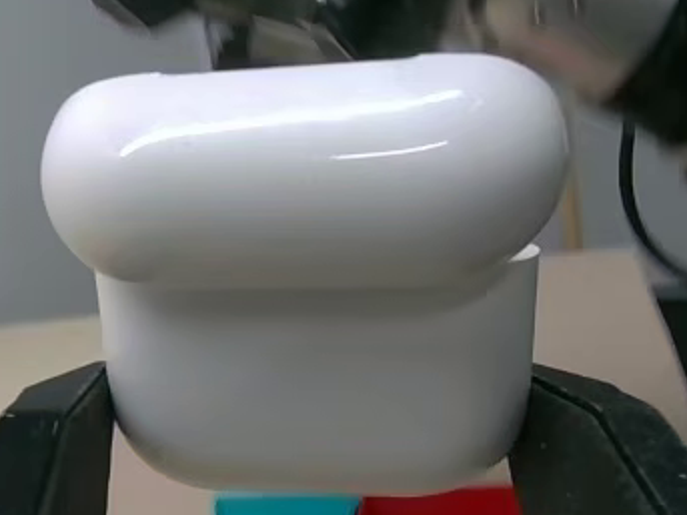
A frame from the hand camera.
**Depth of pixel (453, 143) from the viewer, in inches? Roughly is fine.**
About 3 in.

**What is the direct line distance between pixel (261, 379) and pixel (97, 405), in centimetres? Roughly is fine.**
About 2 cm.

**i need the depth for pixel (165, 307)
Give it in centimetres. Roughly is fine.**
About 9 cm.

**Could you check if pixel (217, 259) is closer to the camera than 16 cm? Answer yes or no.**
Yes.

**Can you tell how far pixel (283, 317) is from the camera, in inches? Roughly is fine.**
About 3 in.

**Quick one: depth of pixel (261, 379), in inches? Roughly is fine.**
About 3 in.

